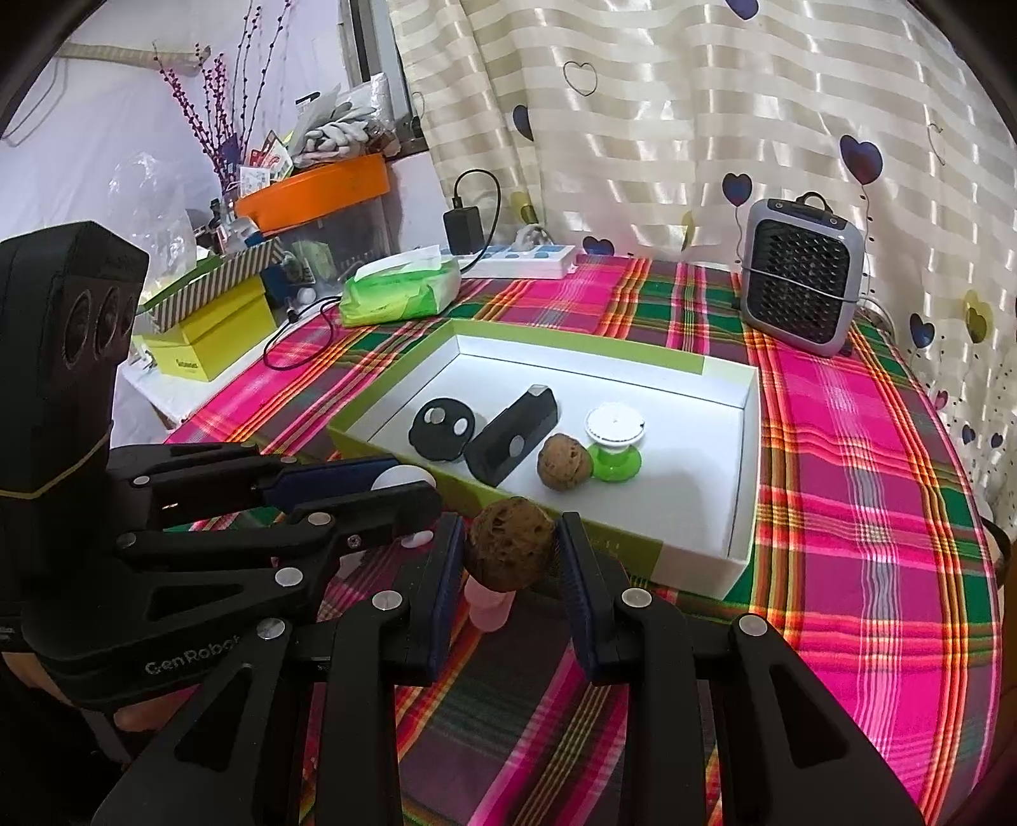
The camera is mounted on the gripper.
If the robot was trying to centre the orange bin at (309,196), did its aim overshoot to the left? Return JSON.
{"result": "no"}

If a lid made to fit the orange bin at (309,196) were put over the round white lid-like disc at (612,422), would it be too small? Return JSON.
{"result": "no"}

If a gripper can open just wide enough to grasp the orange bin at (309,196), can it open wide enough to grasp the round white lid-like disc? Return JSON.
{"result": "yes"}

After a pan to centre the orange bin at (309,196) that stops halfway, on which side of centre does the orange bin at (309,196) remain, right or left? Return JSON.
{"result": "left"}

